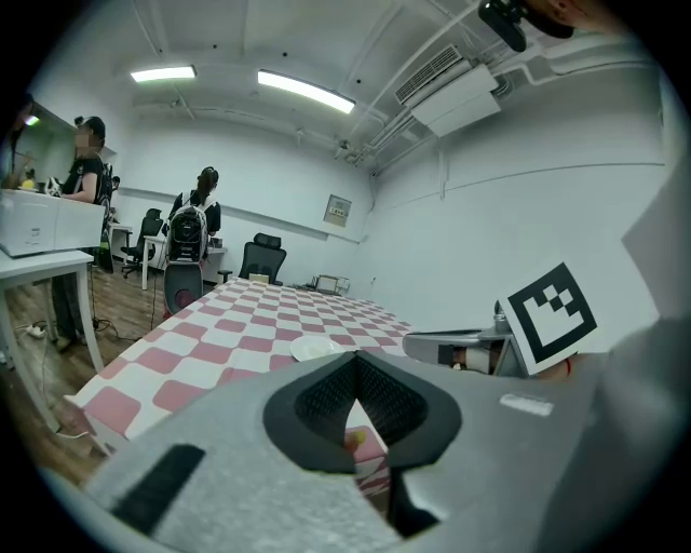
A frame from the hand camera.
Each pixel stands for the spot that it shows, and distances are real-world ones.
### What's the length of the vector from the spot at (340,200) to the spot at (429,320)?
Around 2.63 meters.

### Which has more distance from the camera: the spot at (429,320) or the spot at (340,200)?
It's the spot at (340,200).

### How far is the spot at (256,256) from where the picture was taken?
That's 1.80 meters.

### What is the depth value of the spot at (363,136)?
Estimated at 2.35 meters.

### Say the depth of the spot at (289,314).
Somewhere near 0.62 meters.

